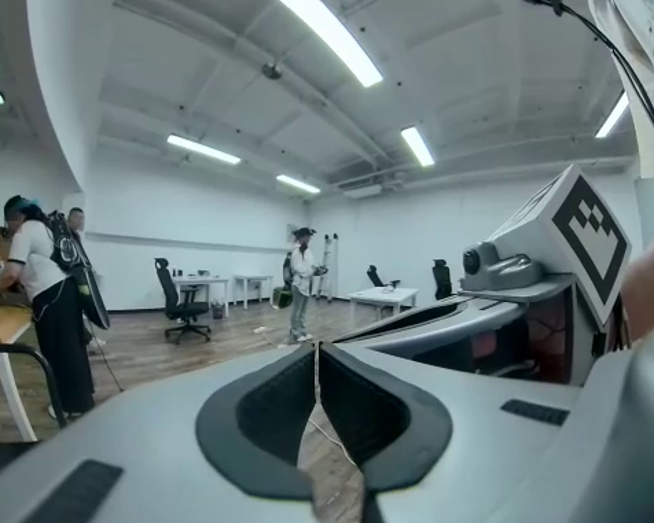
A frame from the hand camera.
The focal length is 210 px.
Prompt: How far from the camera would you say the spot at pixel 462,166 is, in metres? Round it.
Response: about 3.77 m

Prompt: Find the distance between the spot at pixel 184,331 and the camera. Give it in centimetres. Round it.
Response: about 255 cm

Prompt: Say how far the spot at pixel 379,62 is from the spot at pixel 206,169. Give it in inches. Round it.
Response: about 158 in

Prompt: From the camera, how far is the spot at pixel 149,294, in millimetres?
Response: about 3362 mm

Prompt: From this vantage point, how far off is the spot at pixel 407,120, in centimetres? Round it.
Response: about 313 cm

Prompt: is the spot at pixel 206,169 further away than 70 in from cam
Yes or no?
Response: yes

